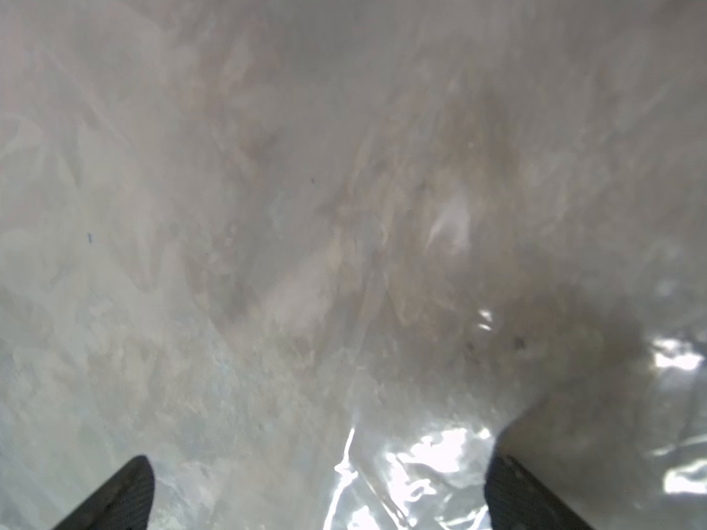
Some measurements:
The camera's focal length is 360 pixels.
Input: Is the spot at (x=699, y=99) or the spot at (x=353, y=497) the nearer one? Tell me briefly.
Output: The spot at (x=699, y=99).
Input: Estimate how far from the lens the spot at (x=29, y=51) is. Answer in a sentence.
Output: I'd say 0.123 m.
Input: From this vantage point, how far off is the vacuum bag at (x=204, y=244)? Tell me briefly.
Output: Maybe 0.116 m.
